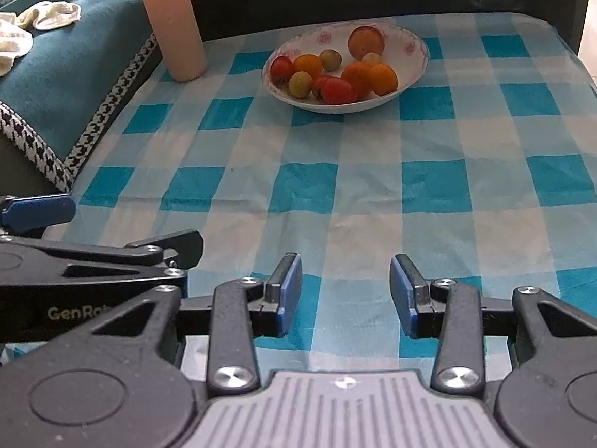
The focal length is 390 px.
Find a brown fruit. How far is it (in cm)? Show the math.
Location: (366, 40)
Opposite edges: (347, 46), (383, 37)
Size in the image = √((383 − 347)² + (46 − 37)²) = 37 px
Real size ≈ 4.1 cm
Depth = focal length × real size ÷ size in the image = 390 × 4.1 ÷ 37 = 43.2 cm
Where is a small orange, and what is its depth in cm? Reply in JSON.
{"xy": [383, 81], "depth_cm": 34.9}
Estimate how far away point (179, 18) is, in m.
0.419
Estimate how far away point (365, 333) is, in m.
0.231
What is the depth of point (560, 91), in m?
0.367
